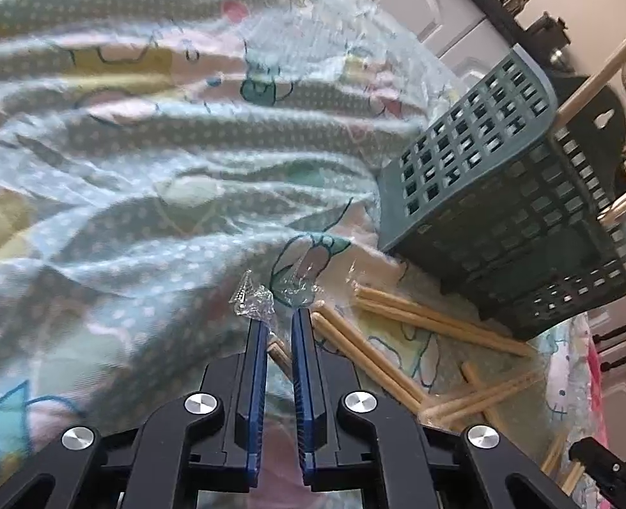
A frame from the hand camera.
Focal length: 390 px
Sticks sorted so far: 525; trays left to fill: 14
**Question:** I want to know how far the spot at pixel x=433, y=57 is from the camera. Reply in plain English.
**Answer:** Roughly 0.540m from the viewpoint.

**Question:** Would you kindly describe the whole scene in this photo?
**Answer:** A dark two-jawed gripper reaches over a wrinkled, pale blue-green covering printed with dots and cartoon figures. Several thin wooden sticks lie scattered in front of it, along with a crumpled piece of clear plastic. A grey-green plastic holder with square holes is tipped at an angle on the right, with white panels behind it.

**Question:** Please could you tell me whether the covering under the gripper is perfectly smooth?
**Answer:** No, it is wrinkled

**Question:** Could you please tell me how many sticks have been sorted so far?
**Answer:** 525 sticks

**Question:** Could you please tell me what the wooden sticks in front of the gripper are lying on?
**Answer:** A patterned cloth or cover

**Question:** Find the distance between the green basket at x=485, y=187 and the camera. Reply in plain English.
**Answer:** Looks like 0.172m.

